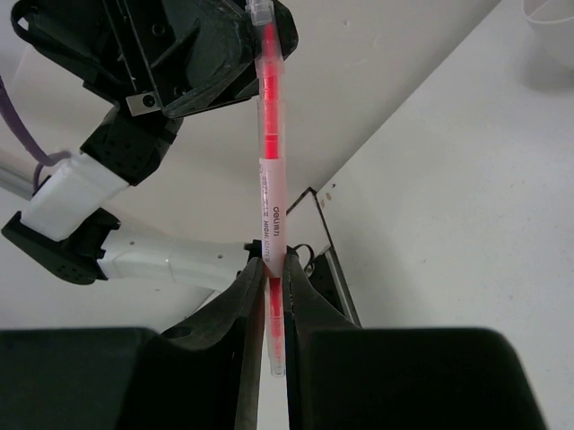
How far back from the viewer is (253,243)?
1.581ft

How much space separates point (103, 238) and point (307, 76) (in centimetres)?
43.5

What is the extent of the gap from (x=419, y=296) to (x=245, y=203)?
0.45m

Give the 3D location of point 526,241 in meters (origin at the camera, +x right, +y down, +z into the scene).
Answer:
(0.236, 0.024, 0.348)

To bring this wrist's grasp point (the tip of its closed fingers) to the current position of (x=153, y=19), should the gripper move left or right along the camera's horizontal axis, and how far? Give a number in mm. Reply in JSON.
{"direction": "left", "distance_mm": 60}

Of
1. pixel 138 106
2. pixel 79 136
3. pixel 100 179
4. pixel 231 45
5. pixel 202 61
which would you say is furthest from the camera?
pixel 79 136

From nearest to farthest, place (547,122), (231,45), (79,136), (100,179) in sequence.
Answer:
(231,45) → (100,179) → (547,122) → (79,136)

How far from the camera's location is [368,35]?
0.61 m

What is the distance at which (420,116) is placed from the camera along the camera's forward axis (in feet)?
1.96

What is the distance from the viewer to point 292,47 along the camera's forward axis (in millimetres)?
122

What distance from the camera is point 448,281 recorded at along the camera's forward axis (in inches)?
15.51

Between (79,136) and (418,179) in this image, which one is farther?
(79,136)

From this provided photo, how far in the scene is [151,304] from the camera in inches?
35.80

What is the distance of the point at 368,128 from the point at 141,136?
0.51m

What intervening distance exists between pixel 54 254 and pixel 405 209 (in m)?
0.46

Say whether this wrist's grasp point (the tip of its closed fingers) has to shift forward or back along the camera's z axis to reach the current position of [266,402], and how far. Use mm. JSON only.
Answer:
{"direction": "back", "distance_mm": 88}

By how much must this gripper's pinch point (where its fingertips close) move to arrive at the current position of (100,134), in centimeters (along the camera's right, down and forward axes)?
(-15.3, -8.9, 14.7)

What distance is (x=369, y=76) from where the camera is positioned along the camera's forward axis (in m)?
0.65

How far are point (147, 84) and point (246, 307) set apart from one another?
5.92 inches

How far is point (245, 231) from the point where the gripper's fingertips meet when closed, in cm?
66.8

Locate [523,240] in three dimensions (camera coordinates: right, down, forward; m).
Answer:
(0.235, 0.023, 0.351)

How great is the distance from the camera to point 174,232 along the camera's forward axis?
0.79 metres

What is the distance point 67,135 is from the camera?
621 mm

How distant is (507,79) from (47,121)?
727 mm

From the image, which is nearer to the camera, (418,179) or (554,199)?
(554,199)

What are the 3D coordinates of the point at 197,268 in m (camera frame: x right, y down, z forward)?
(-0.117, 0.066, 0.457)

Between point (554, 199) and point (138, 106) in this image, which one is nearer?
point (138, 106)
